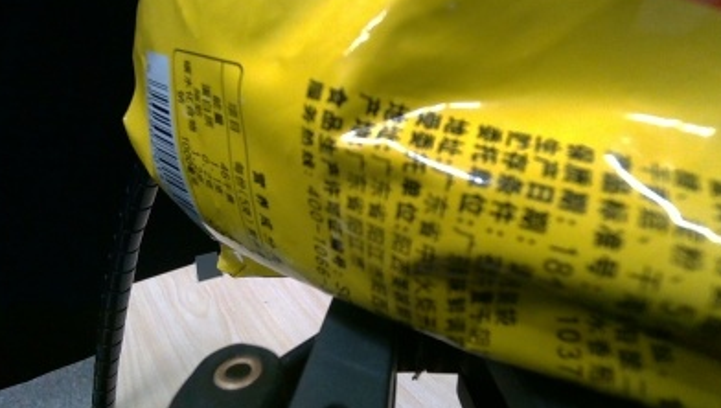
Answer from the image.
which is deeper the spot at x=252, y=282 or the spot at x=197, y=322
I think the spot at x=252, y=282.
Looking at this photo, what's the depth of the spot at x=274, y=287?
Estimated at 13.7 inches.
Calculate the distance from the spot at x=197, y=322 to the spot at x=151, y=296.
I'd say 2.7 inches.
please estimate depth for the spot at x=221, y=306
12.9 inches or so.
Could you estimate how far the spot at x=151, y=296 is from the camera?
Its depth is about 13.8 inches.
